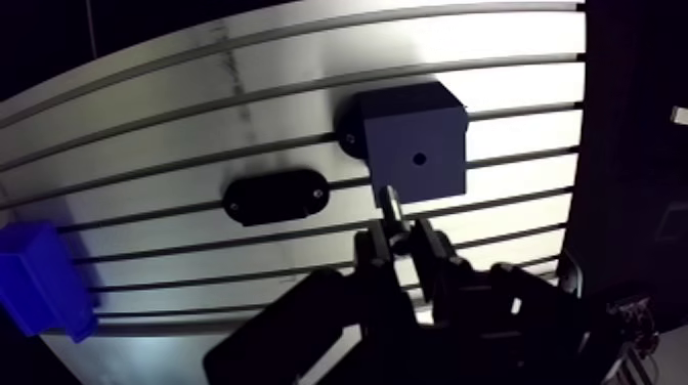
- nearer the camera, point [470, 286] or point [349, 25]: Point [470, 286]
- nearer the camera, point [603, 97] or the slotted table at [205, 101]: The slotted table at [205, 101]
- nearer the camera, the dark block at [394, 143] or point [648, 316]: The dark block at [394, 143]
